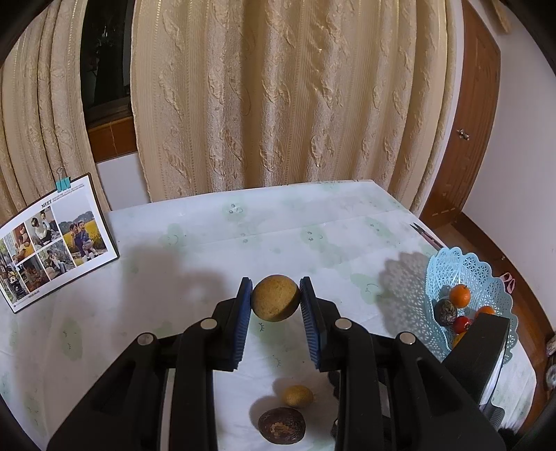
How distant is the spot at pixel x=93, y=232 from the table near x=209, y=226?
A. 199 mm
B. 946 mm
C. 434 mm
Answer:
A
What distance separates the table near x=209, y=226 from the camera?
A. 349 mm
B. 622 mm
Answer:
A
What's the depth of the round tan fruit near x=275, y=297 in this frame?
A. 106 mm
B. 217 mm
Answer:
A
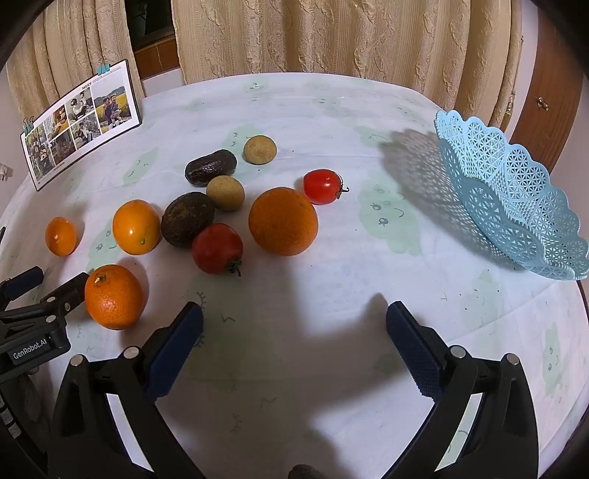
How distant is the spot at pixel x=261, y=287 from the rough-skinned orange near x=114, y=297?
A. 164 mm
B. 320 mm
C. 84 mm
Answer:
C
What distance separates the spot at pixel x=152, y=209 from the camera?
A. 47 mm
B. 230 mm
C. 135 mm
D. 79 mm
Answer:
C
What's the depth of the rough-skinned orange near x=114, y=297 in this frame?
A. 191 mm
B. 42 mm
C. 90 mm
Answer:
C
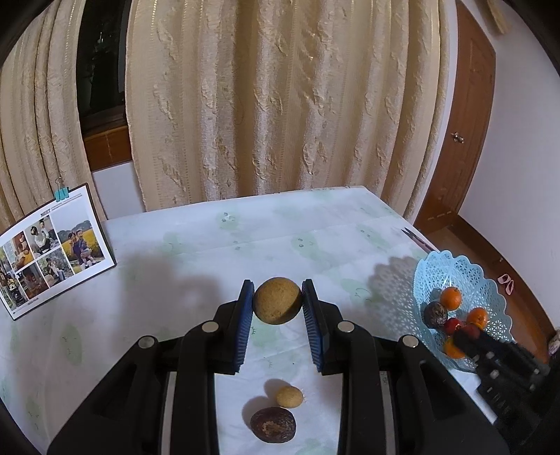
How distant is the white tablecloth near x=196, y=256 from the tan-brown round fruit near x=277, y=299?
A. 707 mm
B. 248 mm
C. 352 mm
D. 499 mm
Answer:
B
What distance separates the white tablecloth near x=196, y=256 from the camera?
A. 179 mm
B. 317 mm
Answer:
B
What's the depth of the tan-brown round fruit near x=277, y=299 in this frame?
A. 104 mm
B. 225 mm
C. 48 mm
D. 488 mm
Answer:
A
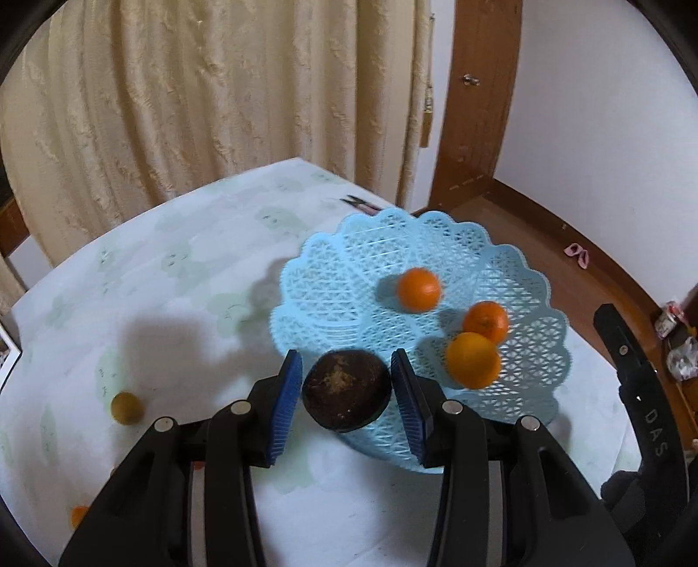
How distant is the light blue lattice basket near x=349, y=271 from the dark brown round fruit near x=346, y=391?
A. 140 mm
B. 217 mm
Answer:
A
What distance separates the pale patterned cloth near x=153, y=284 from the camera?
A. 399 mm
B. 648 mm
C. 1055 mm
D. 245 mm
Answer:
D
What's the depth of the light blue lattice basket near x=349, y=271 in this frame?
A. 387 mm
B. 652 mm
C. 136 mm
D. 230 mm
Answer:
D
